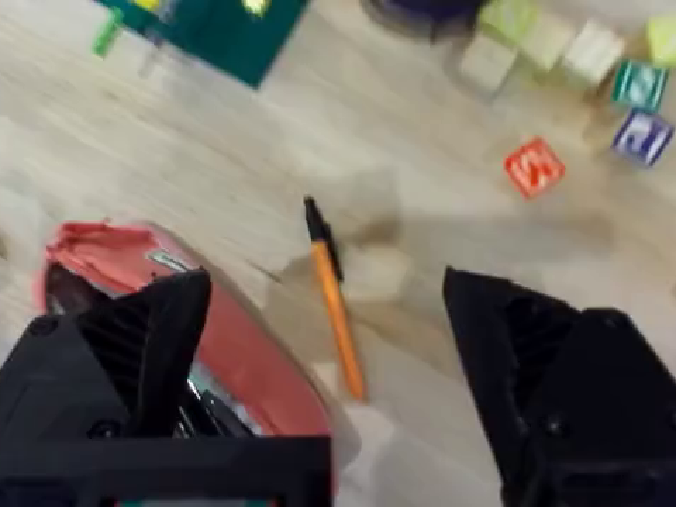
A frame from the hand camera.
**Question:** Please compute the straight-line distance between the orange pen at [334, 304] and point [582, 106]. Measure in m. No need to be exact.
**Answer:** approximately 0.22 metres

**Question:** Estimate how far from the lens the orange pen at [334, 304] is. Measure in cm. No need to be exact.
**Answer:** approximately 35 centimetres

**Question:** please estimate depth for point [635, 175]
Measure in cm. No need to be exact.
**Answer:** approximately 35 centimetres

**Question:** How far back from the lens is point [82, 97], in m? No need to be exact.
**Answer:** approximately 0.38 metres

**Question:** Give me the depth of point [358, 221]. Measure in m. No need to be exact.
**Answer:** approximately 0.36 metres

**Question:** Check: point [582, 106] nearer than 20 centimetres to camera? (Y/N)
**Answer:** N

